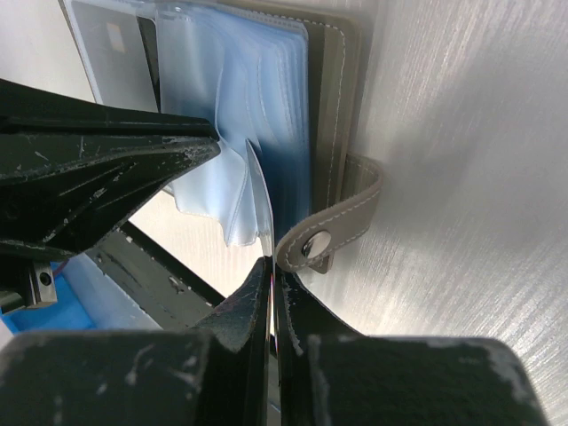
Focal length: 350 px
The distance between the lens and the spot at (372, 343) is 3.3 cm.
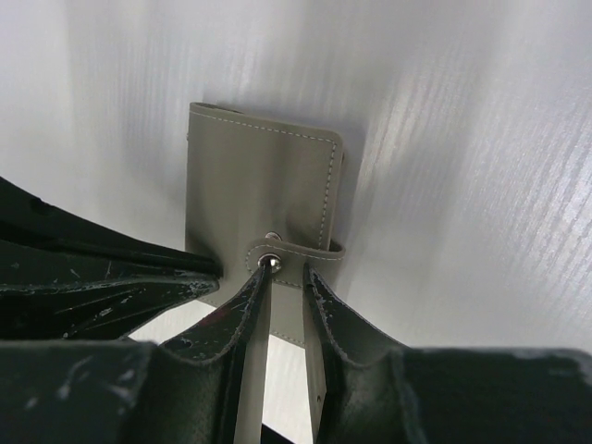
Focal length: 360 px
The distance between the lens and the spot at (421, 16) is 12.3 cm.
